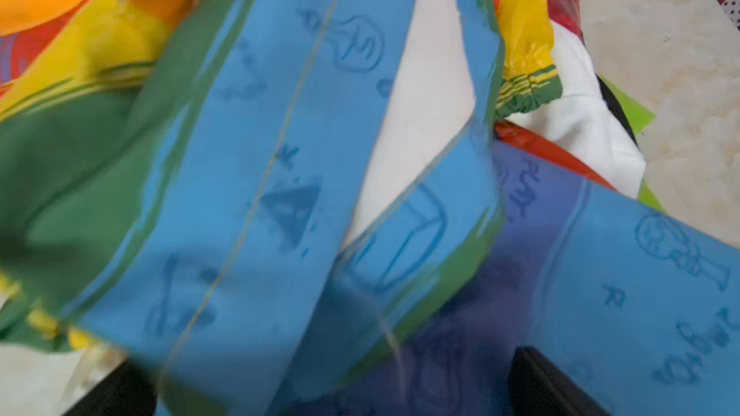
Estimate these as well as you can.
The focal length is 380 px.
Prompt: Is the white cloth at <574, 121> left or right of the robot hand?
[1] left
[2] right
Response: [2] right

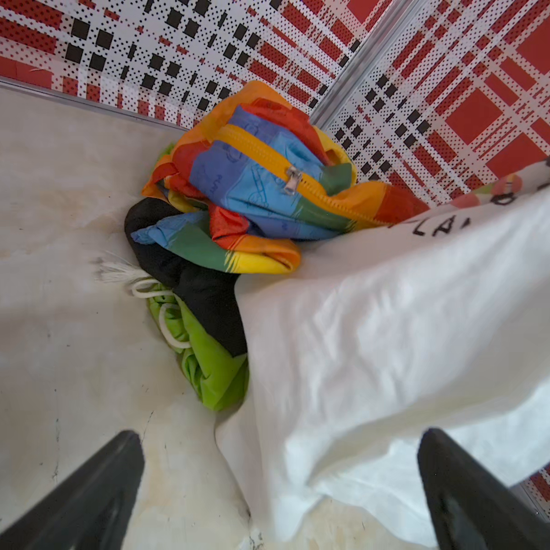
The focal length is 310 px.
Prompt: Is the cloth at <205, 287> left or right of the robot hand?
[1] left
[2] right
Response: [1] left

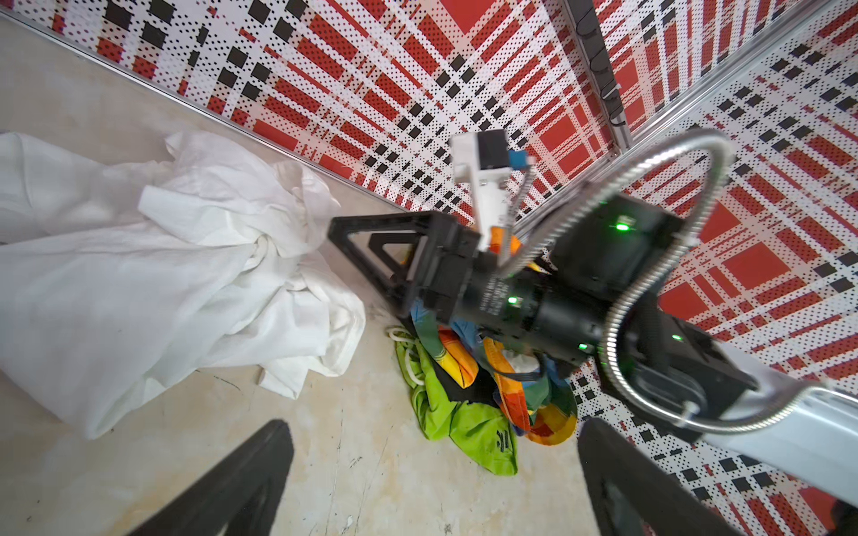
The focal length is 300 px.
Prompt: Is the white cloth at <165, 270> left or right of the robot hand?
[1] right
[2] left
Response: [2] left

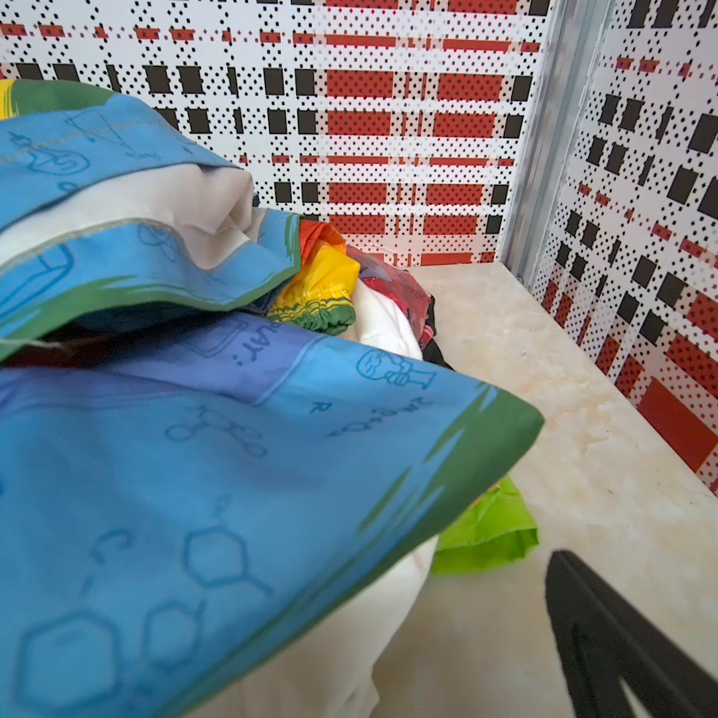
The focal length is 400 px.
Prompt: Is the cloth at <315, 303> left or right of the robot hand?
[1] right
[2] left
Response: [2] left

